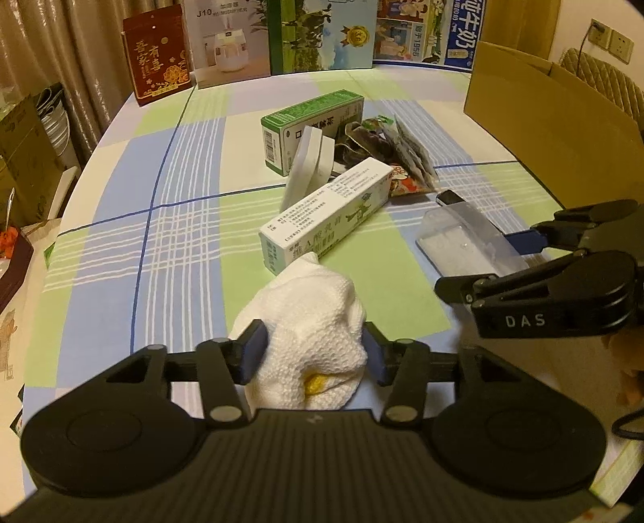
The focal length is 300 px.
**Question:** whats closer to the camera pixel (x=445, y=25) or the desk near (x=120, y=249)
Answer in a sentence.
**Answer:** Of the desk near (x=120, y=249) and pixel (x=445, y=25), the one nearer the lens is the desk near (x=120, y=249).

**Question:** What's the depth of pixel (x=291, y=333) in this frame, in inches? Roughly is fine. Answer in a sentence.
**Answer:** Relative to the camera, pixel (x=291, y=333) sits at a depth of 5 inches.

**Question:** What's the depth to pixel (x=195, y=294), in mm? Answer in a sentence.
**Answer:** Pixel (x=195, y=294) appears at a camera distance of 209 millimetres.

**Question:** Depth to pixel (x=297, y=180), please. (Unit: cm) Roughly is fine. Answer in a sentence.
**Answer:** Measured from the camera, pixel (x=297, y=180) is 22 centimetres away.

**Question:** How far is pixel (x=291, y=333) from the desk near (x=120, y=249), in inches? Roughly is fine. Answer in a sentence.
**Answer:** The distance separating pixel (x=291, y=333) and the desk near (x=120, y=249) is roughly 8 inches.

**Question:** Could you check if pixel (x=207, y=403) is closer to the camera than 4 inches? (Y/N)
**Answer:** Y

